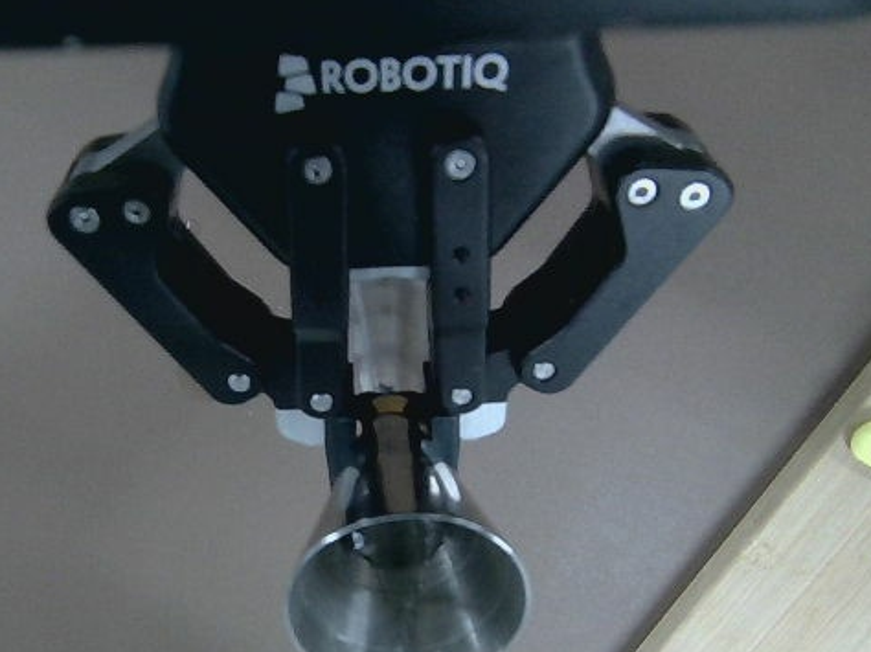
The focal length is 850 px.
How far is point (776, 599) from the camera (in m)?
0.425
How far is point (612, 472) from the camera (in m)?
0.422
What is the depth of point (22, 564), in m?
0.443
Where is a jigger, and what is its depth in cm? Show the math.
Location: (407, 592)
Edges: (316, 524), (524, 612)
Span in pixels = √((524 - 316)² + (612 - 524)²) = 226 px
Actual span ≈ 4.5 cm
Distance from the camera = focal length · actual span / span in pixels = 850 · 4.5 / 226 = 16.9 cm
